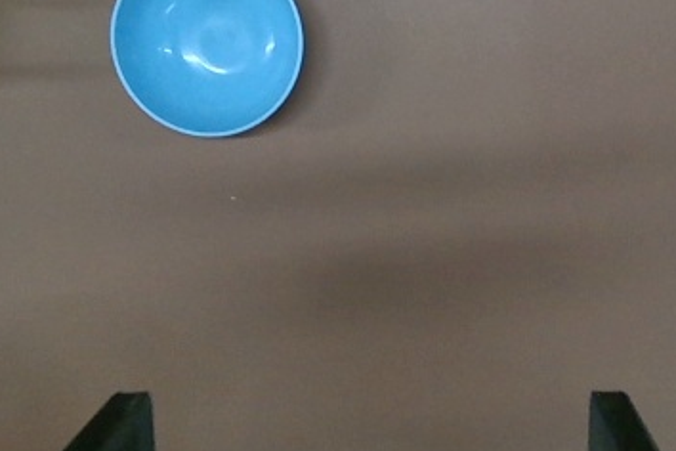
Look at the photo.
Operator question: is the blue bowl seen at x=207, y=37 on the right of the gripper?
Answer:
no
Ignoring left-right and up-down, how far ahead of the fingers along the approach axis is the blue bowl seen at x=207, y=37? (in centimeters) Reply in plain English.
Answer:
Projected onto the approach axis, the distance from the fingertips to the blue bowl seen at x=207, y=37 comes to 39.9 centimeters.
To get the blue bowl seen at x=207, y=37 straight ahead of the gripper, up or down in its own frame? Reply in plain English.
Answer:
In the gripper frame, the vertical direction toward the blue bowl seen at x=207, y=37 is up.
